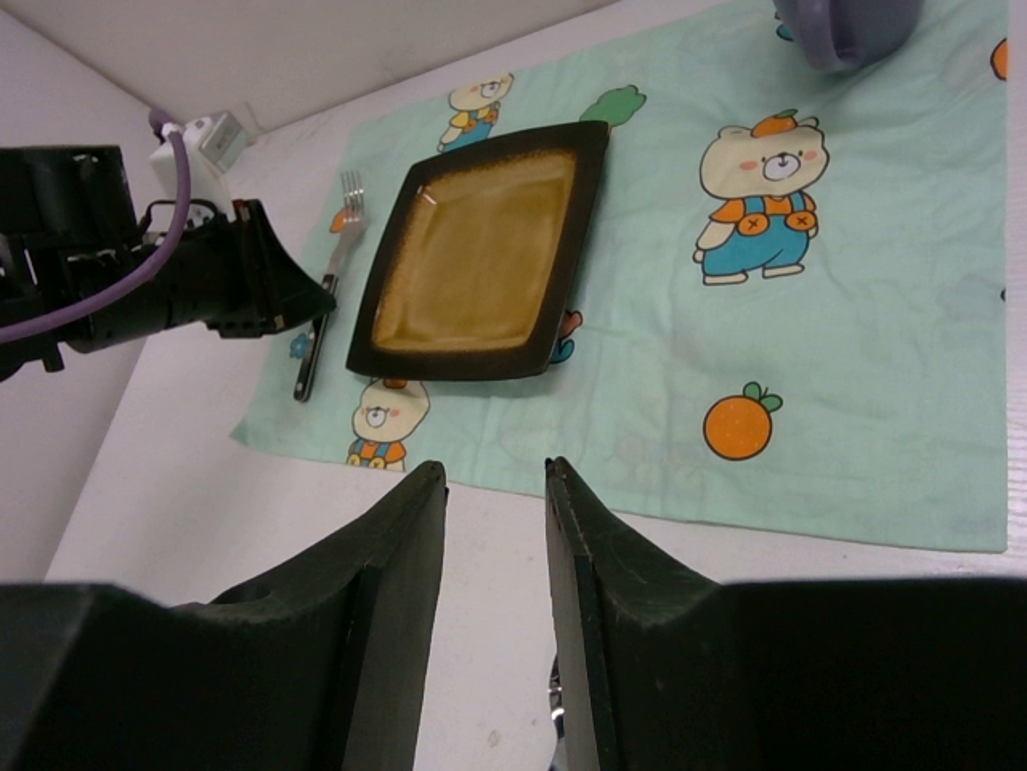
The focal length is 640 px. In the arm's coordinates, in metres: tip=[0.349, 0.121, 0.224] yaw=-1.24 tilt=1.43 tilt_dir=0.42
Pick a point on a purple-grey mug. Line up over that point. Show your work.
Purple-grey mug: pixel (843, 36)
Spot straight below the gripper: (741, 610)
Offset right in the image ≈ 0.121 m
Offset up in the image ≈ 0.265 m
Image right, in the arm's axes = (cos(yaw), sin(yaw)) = (cos(-1.24), sin(-1.24)) = (0.325, -0.946)
Image up, in the arm's axes = (-sin(yaw), cos(yaw)) = (0.946, 0.325)
Move = offset right × image right + offset up × image up = 0.121 × (0.325, -0.946) + 0.265 × (0.946, 0.325) = (0.290, -0.028) m
New position = tip + move = (0.349, 0.121) + (0.290, -0.028) = (0.639, 0.093) m
Distance to move = √(0.290² + (-0.028)²) = 0.291 m
Lined up before the move (within 0.02 m)? 0.291 ≥ 0.02, so no
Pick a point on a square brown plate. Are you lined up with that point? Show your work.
Square brown plate: pixel (478, 249)
Spot straight below the gripper: (741, 610)
Offset right in the image ≈ -0.139 m
Offset up in the image ≈ 0.274 m
Image right, in the arm's axes = (cos(yaw), sin(yaw)) = (cos(-1.24), sin(-1.24)) = (0.325, -0.946)
Image up, in the arm's axes = (-sin(yaw), cos(yaw)) = (0.946, 0.325)
Move = offset right × image right + offset up × image up = -0.139 × (0.325, -0.946) + 0.274 × (0.946, 0.325) = (0.214, 0.221) m
New position = tip + move = (0.349, 0.121) + (0.214, 0.221) = (0.563, 0.342) m
Distance to move = √(0.214² + 0.221²) = 0.308 m
Lined up (within 0.02 m)? 0.308 ≥ 0.02, so no
